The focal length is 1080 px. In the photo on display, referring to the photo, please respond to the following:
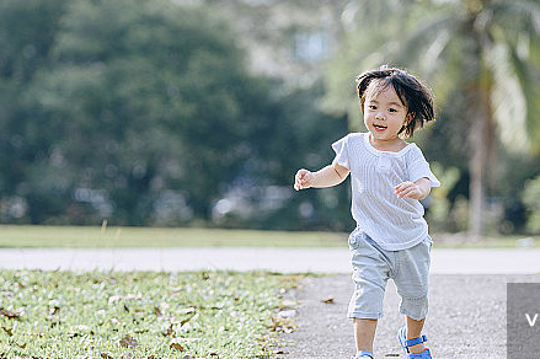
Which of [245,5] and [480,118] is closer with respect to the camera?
[480,118]

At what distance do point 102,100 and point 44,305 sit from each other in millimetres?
23074

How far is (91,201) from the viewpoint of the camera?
111 feet

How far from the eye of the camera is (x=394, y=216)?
5.59 m

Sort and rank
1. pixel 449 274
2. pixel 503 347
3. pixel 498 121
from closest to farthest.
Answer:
pixel 503 347, pixel 449 274, pixel 498 121

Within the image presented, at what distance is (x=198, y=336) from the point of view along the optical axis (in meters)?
6.68

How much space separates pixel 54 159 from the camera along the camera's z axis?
32.8 metres

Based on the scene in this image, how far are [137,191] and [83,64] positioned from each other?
4.17m

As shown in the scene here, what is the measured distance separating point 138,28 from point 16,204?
662cm

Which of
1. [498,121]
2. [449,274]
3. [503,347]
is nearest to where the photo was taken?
[503,347]

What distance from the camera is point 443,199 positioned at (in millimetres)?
29224

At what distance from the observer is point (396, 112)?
18.6 ft

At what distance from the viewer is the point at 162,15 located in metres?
31.9

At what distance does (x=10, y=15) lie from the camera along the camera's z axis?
3144 centimetres

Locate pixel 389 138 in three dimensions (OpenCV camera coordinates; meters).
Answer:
(0.63, -0.22, 5.69)

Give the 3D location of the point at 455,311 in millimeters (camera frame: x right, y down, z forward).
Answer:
(1288, 917, 7506)

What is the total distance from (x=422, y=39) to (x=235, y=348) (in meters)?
15.9

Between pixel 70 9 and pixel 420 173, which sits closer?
pixel 420 173

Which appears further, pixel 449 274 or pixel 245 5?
pixel 245 5

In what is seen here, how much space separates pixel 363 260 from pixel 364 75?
0.99m

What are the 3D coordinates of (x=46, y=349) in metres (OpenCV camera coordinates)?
(-1.29, 0.98, 6.28)

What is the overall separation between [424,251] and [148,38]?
26418mm

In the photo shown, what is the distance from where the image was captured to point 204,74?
105ft
